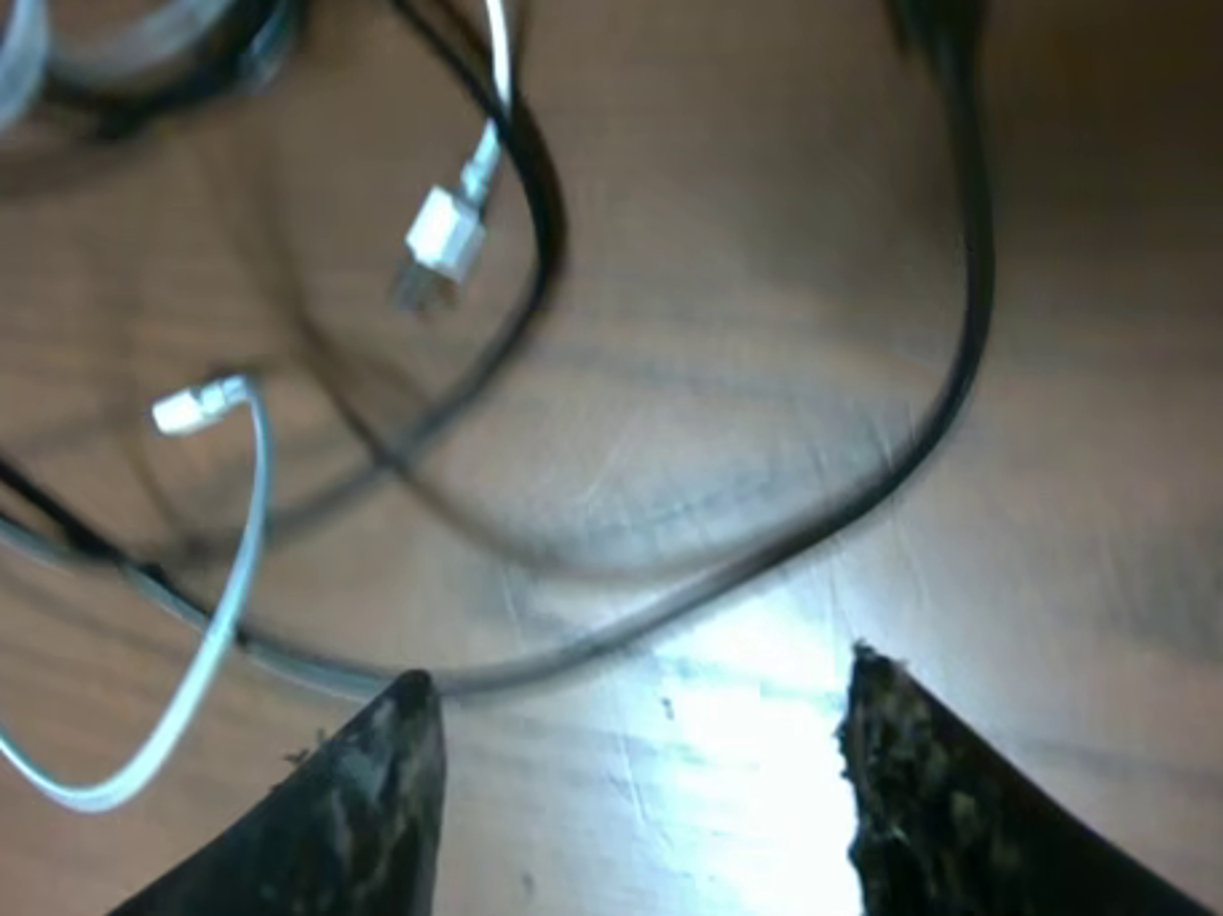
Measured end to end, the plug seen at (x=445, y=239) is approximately 2.7 cm.
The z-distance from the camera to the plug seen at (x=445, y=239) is 19.4 cm.
